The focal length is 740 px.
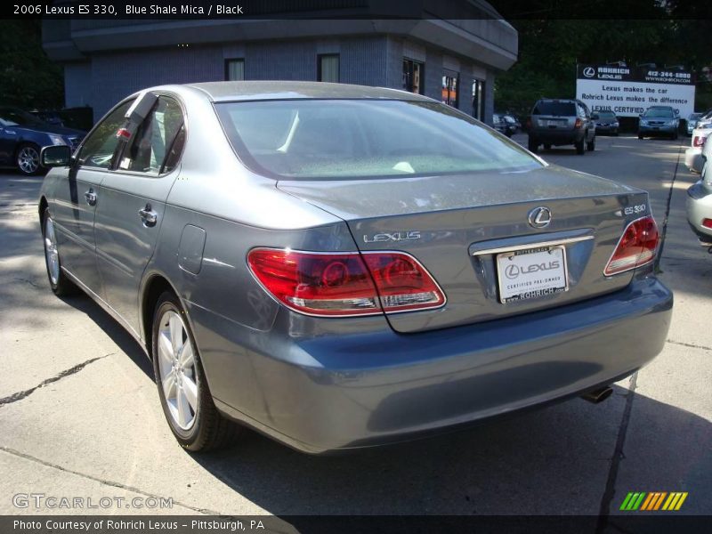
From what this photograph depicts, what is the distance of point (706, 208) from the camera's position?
581 centimetres

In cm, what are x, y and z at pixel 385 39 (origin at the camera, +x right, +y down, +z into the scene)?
(80, -614, 1984)

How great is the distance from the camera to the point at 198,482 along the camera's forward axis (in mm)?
2977

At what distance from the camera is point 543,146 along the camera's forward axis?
25578 mm

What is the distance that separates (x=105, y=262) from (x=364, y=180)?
1.73m

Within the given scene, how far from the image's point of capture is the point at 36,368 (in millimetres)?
4223

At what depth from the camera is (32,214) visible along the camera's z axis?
32.3 ft

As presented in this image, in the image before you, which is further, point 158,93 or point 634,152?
point 634,152

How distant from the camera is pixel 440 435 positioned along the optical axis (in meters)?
2.49

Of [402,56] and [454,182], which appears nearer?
[454,182]

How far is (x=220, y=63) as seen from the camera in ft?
74.3

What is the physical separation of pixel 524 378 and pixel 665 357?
2.23m

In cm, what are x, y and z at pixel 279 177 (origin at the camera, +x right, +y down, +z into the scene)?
(-29, -35, 285)

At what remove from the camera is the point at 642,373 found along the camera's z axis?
416cm

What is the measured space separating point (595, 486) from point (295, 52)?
19.9m

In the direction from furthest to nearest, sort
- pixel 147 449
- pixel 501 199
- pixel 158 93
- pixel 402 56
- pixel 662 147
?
pixel 662 147 > pixel 402 56 > pixel 158 93 > pixel 147 449 > pixel 501 199

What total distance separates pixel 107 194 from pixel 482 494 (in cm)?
242

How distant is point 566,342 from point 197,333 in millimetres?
1384

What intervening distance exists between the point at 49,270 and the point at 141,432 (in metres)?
2.75

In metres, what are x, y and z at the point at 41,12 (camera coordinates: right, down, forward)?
(-13.02, -10.55, 30.42)

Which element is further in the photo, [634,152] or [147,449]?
[634,152]

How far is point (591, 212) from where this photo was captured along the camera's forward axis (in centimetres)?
285

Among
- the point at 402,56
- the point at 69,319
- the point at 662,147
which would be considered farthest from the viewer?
the point at 662,147
